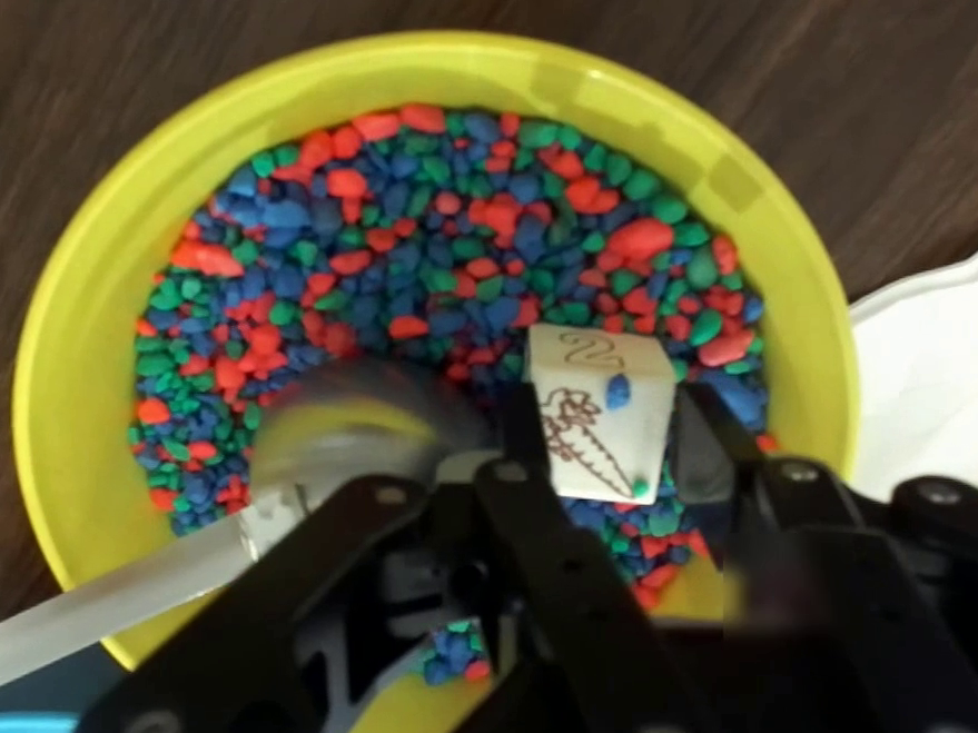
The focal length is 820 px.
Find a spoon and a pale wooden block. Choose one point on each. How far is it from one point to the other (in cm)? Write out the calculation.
Spoon: pixel (108, 603), depth ≈ 16.9 cm
Pale wooden block: pixel (595, 435), depth ≈ 17.1 cm
Offset across the image ≈ 10.7 cm
Depth offset = 17.1 - 16.9 = 0.2 cm
Distance = √(offset across the image² + depth offset²) = √(10.7² + 0.2²) = 10.7 cm
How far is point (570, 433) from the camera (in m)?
0.17
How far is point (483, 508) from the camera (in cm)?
11.8
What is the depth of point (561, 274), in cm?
18.7
